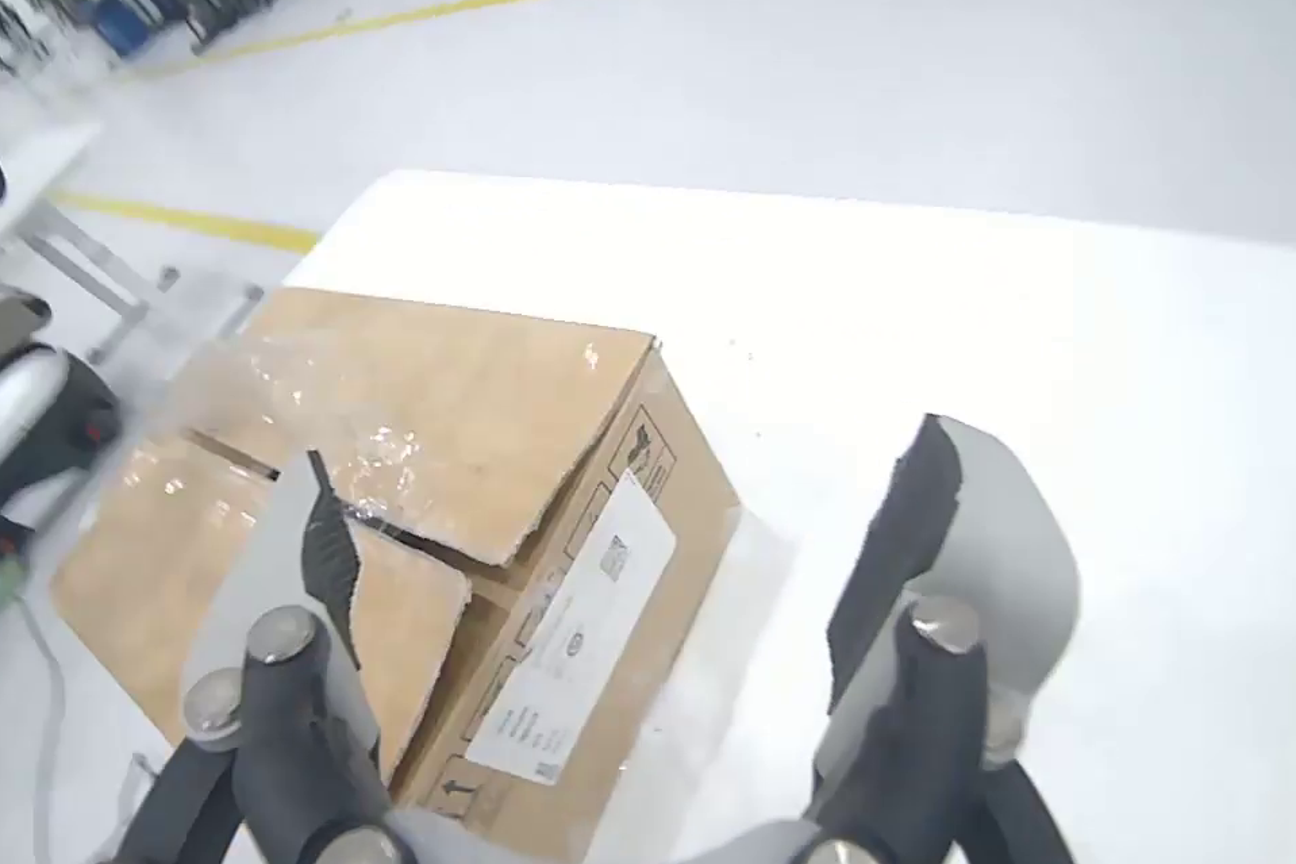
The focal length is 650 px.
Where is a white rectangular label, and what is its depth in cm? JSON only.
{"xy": [572, 630], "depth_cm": 28.4}
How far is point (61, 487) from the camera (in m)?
1.966
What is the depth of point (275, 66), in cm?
350.4
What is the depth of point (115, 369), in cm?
233.1
